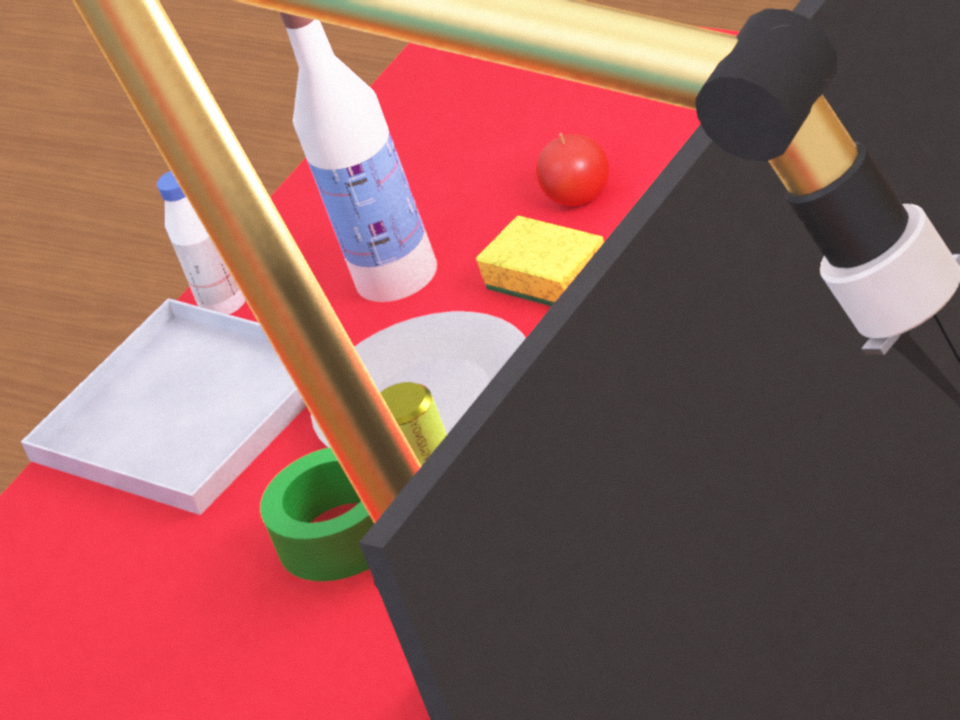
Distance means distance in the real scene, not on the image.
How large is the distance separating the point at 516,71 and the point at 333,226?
1.119 feet

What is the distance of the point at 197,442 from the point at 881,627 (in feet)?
2.091

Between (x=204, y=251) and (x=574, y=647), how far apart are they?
836 mm

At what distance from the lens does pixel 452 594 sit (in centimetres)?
261.9

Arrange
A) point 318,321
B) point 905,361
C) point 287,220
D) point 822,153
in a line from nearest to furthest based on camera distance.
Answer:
point 822,153 < point 318,321 < point 905,361 < point 287,220

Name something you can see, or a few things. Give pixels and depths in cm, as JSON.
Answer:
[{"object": "bottle", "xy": [197, 252], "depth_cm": 346.6}]

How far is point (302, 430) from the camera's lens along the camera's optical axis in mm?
3344

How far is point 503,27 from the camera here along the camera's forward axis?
2.500 meters

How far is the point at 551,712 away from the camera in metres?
2.741

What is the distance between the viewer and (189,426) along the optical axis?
3.390 m

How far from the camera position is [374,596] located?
123.81 inches

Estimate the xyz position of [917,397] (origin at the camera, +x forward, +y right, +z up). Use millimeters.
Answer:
(3109, 351, -30)

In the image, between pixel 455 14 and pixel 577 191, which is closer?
pixel 455 14

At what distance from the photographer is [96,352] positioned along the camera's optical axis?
16.298ft

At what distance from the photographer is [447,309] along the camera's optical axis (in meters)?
3.421

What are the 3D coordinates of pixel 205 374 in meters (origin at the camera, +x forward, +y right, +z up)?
(3.443, -0.244, -0.013)

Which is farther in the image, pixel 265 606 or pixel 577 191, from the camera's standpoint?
pixel 577 191

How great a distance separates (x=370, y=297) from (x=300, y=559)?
36.8 cm
